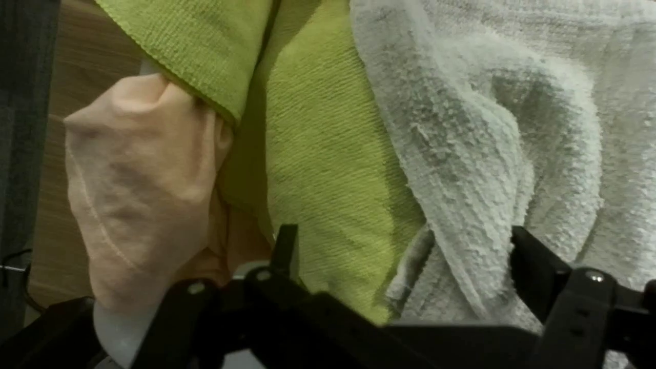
### Range to the nubbly white cloth at 460,154? Reply in plain English.
In this image, the depth of the nubbly white cloth at 460,154 is roughly 143 millimeters.

### How far off is point 261,270 from whoever took this picture? Reply in plain English.
Point 261,270 has a depth from the camera of 116 millimeters.

### depth from camera for point 609,27
Reply in plain English.
Looking through the camera, point 609,27 is about 165 millimeters away.

### What is the distance between the camera and point 253,218? Reply in plain English.
The estimated depth of point 253,218 from the camera is 260 millimeters.

### Please report the distance between the lens and point 240,131. Reply in plain English.
Along the camera's viewing axis, point 240,131 is 214 millimeters out.

### How much depth separates point 182,340 from point 227,153? Reply in plain English.
The distance from the camera to point 227,153 exceeds that to point 182,340 by 127 millimeters.

### How far is point 231,70 from me, looking through this camera? Reply in plain English.
From the look of it, point 231,70 is 178 millimeters from the camera.

### distance from the nubbly white cloth at 460,154 to point 240,131? Reply in plain English.
The direct distance between the nubbly white cloth at 460,154 and point 240,131 works out to 125 millimeters.

